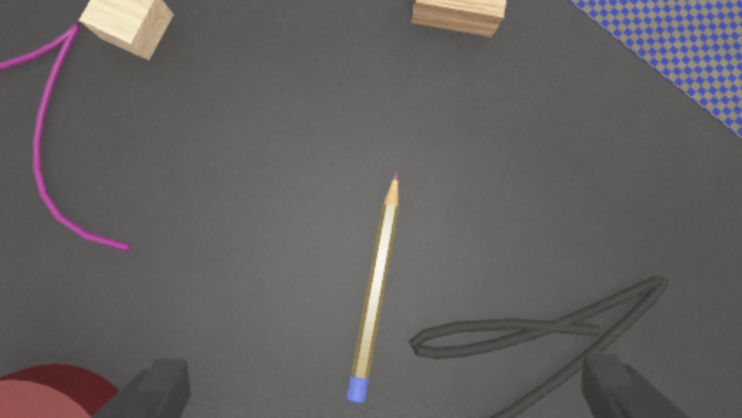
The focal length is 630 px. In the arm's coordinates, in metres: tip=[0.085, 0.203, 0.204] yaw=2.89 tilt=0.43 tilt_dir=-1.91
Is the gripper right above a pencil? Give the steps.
Pencil: at (373, 295)
Going straight down, the gripper lands at: (364, 283)
Offset right in the picture: about 0.006 m
Offset up in the picture: about -0.007 m
Picture right, in the arm's axes = (cos(yaw), sin(yaw)) = (cos(2.89), sin(2.89)) = (-0.969, 0.249)
Picture up, in the arm's axes = (-sin(yaw), cos(yaw)) = (-0.249, -0.969)
Move = offset right * picture right + offset up * picture up = 0.006 * (-0.969, 0.249) + (-0.007) * (-0.249, -0.969) = (-0.004, 0.008) m
Goal = tip + move = (0.085, 0.203) + (-0.004, 0.008) = (0.081, 0.211) m
Distance to move = sqrt((-0.004)^2 + 0.008^2) = 0.009 m
Lined up (within 0.02 m)? 0.009 < 0.02, so yes
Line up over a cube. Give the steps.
Cube: at (127, 16)
Going straight down, the gripper lands at: (364, 283)
Offset right in the picture: about -0.139 m
Offset up in the picture: about 0.157 m
Picture right, in the arm's axes = (cos(yaw), sin(yaw)) = (cos(2.89), sin(2.89)) = (-0.969, 0.249)
Picture up, in the arm's axes = (-sin(yaw), cos(yaw)) = (-0.249, -0.969)
Move = offset right * picture right + offset up * picture up = -0.139 * (-0.969, 0.249) + 0.157 * (-0.249, -0.969) = (0.096, -0.187) m
Goal = tip + move = (0.085, 0.203) + (0.096, -0.187) = (0.181, 0.016) m
Distance to move = sqrt(0.096^2 + (-0.187)^2) = 0.210 m
Lined up to begin with (within 0.02 m)? 0.210 >= 0.02, so no
